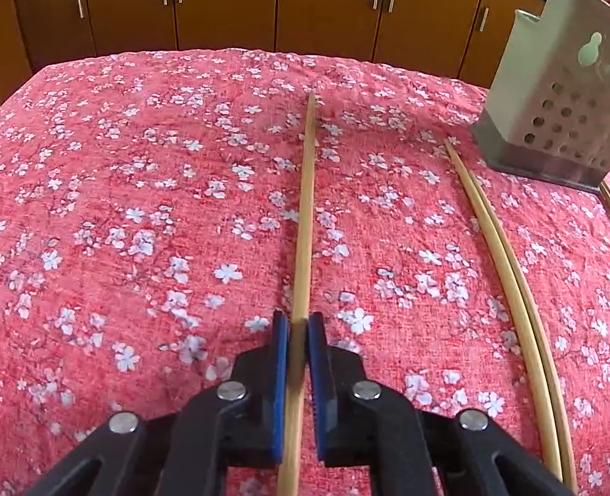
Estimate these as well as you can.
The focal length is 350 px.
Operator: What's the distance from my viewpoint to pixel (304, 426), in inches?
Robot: 4.3 in
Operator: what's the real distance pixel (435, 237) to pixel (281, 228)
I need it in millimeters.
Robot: 79 mm
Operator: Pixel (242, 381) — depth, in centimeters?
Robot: 8.0 cm
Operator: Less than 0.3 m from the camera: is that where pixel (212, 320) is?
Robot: Yes
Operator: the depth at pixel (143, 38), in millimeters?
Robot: 1085 mm
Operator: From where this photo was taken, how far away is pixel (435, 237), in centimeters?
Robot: 17.0 cm
